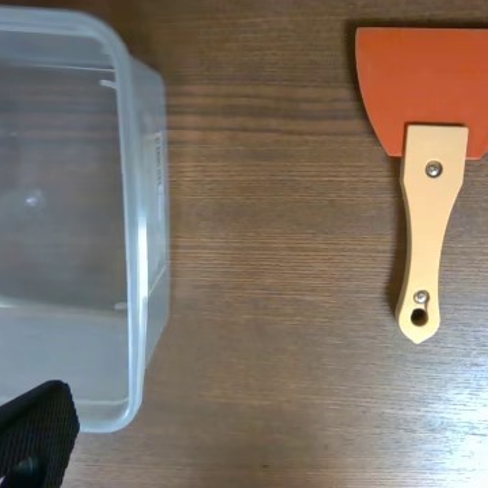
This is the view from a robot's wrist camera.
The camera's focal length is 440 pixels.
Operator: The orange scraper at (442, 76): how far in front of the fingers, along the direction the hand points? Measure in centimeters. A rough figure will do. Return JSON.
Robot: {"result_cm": 19}
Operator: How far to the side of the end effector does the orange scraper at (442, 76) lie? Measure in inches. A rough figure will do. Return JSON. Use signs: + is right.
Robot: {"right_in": 4}
